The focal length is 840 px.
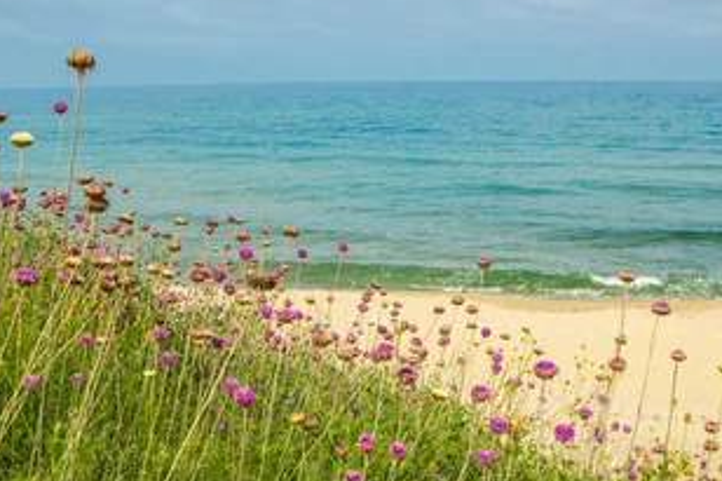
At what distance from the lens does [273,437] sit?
374cm

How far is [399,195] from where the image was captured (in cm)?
2617

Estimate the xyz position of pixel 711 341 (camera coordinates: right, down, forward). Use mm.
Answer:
(4760, 1377, 11309)

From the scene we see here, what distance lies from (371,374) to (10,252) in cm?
230

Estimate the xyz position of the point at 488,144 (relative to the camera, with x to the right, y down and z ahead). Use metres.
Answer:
(6.55, -4.86, 43.64)

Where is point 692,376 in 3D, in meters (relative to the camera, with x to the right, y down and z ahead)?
(3.87, 1.59, 9.69)

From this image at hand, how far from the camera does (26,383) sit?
2753mm

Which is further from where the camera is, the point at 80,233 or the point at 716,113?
the point at 716,113

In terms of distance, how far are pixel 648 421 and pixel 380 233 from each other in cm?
1262

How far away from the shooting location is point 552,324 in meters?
11.8

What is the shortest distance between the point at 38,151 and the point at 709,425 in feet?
122

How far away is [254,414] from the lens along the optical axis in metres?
4.05

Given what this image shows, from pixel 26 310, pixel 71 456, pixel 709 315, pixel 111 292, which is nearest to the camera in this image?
pixel 71 456

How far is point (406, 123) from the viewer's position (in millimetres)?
58840

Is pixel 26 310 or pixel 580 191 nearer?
pixel 26 310

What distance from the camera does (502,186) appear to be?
28212 mm

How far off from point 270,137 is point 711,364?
1552 inches

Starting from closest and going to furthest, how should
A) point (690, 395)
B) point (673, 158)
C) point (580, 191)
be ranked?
point (690, 395) → point (580, 191) → point (673, 158)

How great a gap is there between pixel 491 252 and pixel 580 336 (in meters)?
7.59

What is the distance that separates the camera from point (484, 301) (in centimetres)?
1392

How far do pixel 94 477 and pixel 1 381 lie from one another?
2.30 feet

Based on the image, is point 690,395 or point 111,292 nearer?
point 111,292

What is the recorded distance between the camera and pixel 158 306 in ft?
14.7
